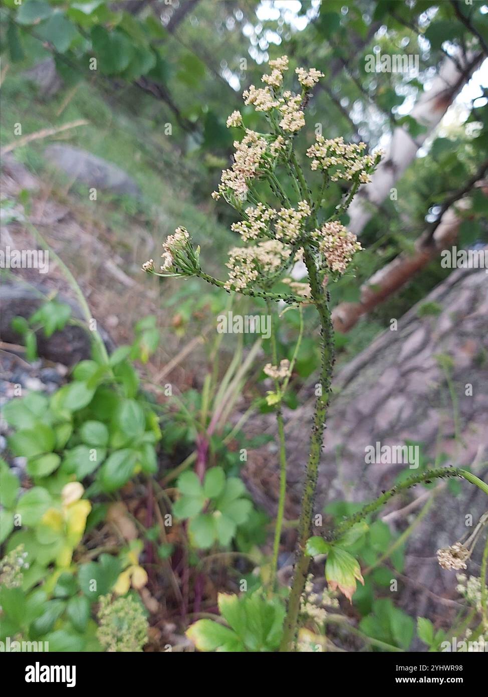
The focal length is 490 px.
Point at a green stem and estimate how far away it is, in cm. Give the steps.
Position in the image: (313, 451)
Edges: (288, 649), (310, 250)
Apparent size = sqrt((310 - 288)^2 + (649 - 250)^2) = 400 px
Actual size ≈ 33.0 cm
Distance from the camera = focal length * actual size / apparent size = 490 * 33.0 / 400 = 40.4 cm
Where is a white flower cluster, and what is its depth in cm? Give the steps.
Position in the image: (280, 218)
Edges: (231, 228), (309, 214)
Apparent size = sqrt((309 - 231)^2 + (228 - 214)^2) = 79 px
Actual size ≈ 5.5 cm
Distance from the camera = focal length * actual size / apparent size = 490 * 5.5 / 79 = 34.1 cm
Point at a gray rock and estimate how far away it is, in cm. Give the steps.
Position in the image: (90, 169)
Edges: (45, 149), (140, 191)
Apparent size = sqrt((140 - 45)^2 + (191 - 149)^2) = 104 px
Actual size ≈ 38.7 cm
Distance from the camera = focal length * actual size / apparent size = 490 * 38.7 / 104 = 182.3 cm
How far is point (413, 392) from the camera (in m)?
0.892
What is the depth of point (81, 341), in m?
0.877
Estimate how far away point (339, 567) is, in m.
0.353
